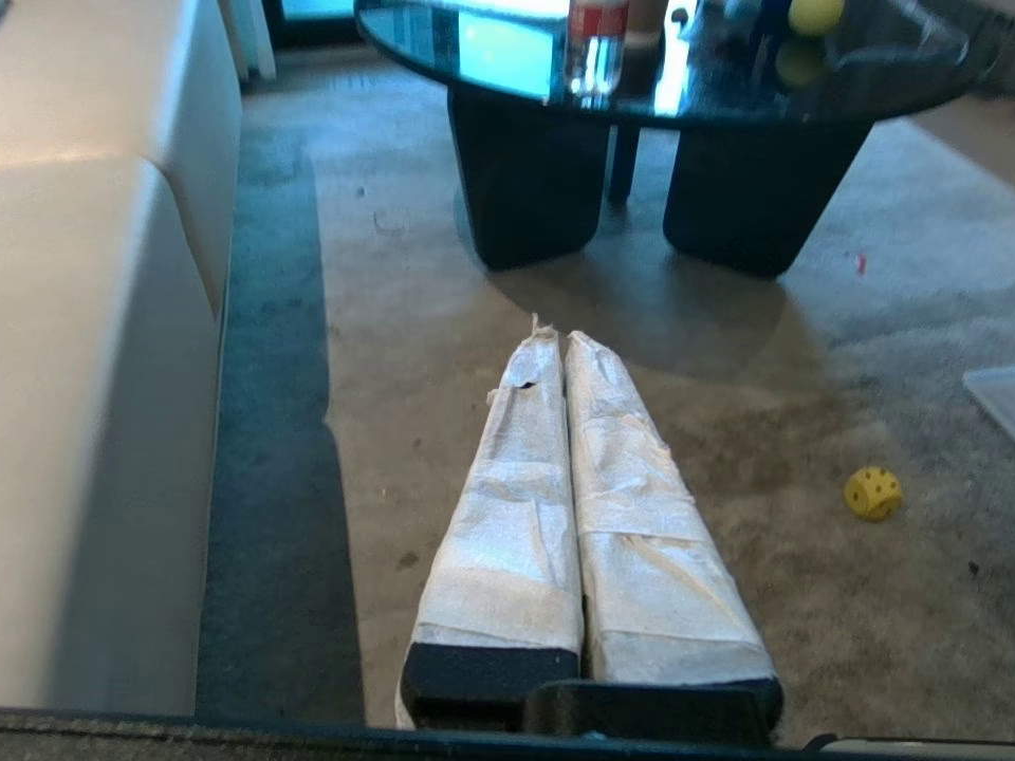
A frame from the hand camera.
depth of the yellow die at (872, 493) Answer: It's roughly 86.3 centimeters from the lens.
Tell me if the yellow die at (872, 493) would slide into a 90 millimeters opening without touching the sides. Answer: yes
